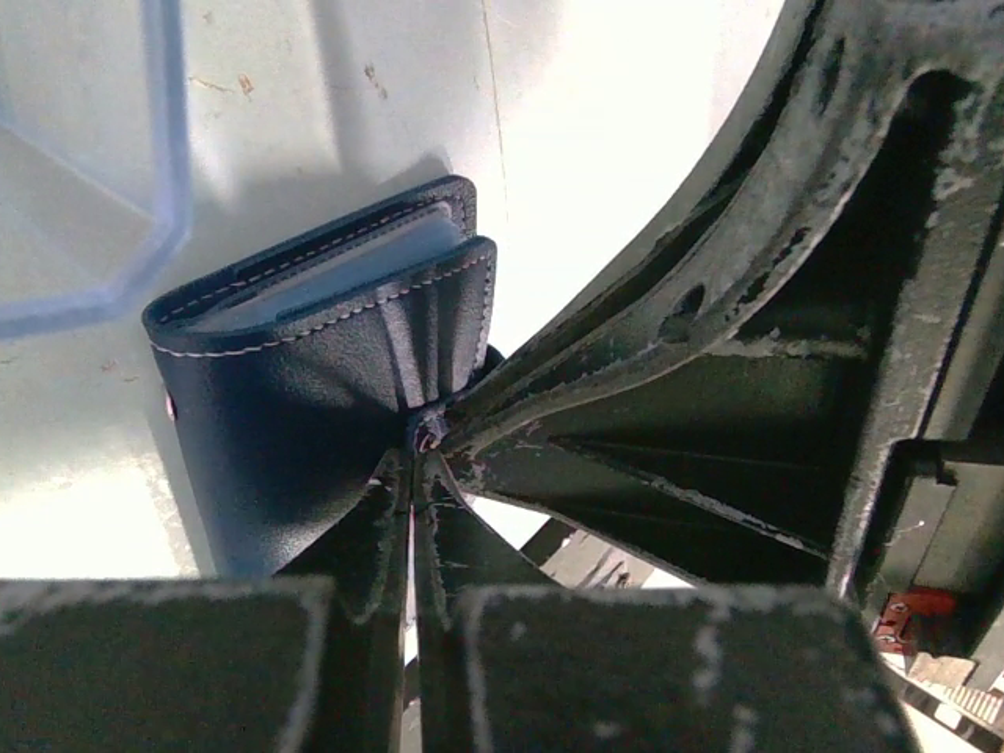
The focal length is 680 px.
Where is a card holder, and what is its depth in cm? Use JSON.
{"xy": [320, 338], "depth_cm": 11.8}
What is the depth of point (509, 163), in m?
0.158
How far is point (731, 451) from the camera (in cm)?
11.2
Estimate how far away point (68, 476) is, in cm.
11.3
